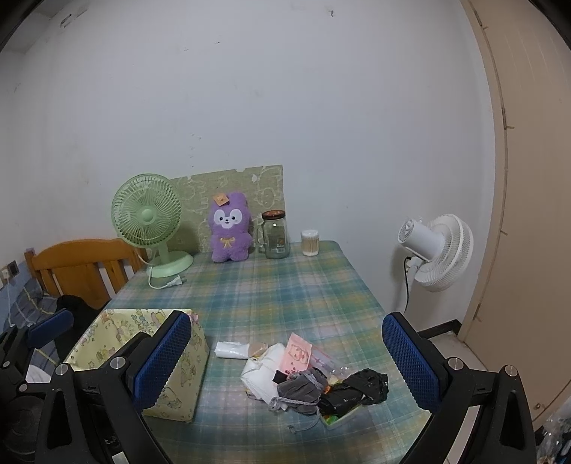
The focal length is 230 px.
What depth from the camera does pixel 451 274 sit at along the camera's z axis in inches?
23.08

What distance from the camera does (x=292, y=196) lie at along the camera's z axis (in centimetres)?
78.7

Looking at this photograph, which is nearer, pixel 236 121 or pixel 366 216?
pixel 236 121

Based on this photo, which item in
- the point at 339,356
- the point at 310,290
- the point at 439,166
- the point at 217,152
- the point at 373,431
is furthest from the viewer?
the point at 439,166

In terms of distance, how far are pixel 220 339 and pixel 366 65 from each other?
957 millimetres

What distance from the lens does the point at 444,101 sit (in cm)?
69.6

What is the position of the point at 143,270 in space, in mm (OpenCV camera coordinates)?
(-500, 128, 693)

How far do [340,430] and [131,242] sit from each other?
2.172ft

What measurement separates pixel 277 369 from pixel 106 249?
0.868 metres

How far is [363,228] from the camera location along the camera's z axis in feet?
2.758

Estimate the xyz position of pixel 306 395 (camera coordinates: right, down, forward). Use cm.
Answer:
(2.5, 19.3, 22.5)

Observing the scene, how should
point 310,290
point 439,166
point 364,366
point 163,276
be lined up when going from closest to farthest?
point 364,366, point 310,290, point 163,276, point 439,166

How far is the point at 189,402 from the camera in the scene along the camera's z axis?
0.225m

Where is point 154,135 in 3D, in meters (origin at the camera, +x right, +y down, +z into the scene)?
(-0.457, -0.348, 0.670)

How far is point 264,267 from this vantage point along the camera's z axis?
669 millimetres

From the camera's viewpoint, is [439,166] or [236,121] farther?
[439,166]

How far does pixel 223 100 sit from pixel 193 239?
19.85 inches

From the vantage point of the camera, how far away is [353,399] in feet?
0.680

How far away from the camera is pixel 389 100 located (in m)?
0.697

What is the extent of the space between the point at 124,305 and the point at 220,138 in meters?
0.592

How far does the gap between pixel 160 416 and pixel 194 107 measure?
82.4 cm

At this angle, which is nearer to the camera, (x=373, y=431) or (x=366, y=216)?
(x=373, y=431)

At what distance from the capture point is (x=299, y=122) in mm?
710
